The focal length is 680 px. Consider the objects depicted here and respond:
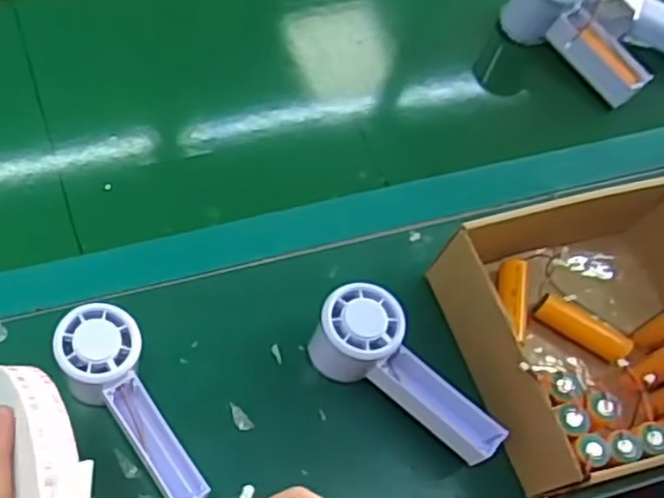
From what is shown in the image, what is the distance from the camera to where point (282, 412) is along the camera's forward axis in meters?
0.501

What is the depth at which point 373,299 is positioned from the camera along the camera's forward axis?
50.0cm

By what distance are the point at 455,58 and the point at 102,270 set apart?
491 millimetres

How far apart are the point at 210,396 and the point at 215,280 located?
9.1 centimetres

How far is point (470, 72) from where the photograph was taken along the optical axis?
837 mm

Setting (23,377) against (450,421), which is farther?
(450,421)

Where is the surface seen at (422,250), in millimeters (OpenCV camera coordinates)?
(68, 7, 605)

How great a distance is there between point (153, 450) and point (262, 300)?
0.493ft

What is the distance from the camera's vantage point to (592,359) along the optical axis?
570 mm

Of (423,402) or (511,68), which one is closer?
(423,402)

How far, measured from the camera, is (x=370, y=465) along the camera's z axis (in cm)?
49.3

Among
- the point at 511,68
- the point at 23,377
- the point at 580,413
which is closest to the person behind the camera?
the point at 23,377

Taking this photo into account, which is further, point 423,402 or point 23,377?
point 423,402

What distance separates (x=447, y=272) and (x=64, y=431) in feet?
1.135

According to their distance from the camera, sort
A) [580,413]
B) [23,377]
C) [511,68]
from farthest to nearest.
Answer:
1. [511,68]
2. [580,413]
3. [23,377]

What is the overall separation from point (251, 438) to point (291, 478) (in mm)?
41

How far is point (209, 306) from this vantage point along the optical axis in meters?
0.521

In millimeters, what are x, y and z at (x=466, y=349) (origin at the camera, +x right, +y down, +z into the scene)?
(97, 81, 551)

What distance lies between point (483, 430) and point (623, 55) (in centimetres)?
41.7

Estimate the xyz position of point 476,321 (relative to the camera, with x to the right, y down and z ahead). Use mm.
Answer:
(99, 57, 528)

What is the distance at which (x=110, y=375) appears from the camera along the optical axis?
0.425 m

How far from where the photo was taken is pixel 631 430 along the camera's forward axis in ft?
1.576

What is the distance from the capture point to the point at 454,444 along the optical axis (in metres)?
0.498
